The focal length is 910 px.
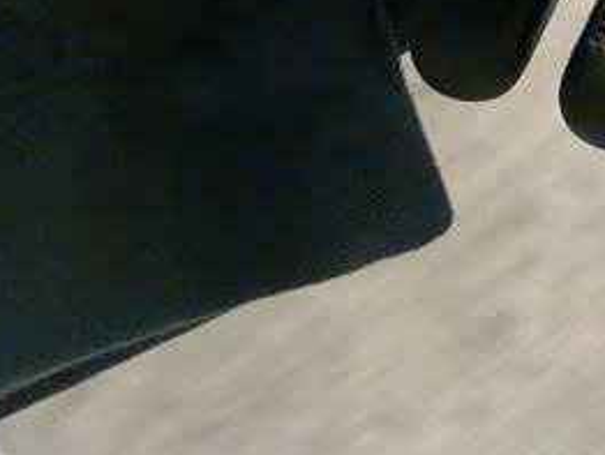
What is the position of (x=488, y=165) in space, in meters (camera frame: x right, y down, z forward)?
(0.147, -0.050, 0.714)

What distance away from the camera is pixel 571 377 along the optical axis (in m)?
0.684

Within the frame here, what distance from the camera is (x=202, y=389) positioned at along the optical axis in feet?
2.478

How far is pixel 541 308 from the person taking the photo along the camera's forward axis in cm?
69.4

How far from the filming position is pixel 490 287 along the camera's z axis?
70.5cm

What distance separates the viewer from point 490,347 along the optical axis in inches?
27.58

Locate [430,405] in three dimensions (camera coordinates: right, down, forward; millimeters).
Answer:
(98, 134, 708)

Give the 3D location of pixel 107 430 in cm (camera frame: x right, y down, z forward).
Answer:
(-15.8, 16.4, 77.2)

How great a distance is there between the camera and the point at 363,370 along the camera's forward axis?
724 millimetres

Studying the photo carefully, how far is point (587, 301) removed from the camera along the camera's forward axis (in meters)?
0.686

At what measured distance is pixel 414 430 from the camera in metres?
0.709

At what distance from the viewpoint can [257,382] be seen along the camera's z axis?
2.442ft

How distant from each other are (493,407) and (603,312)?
0.358 ft
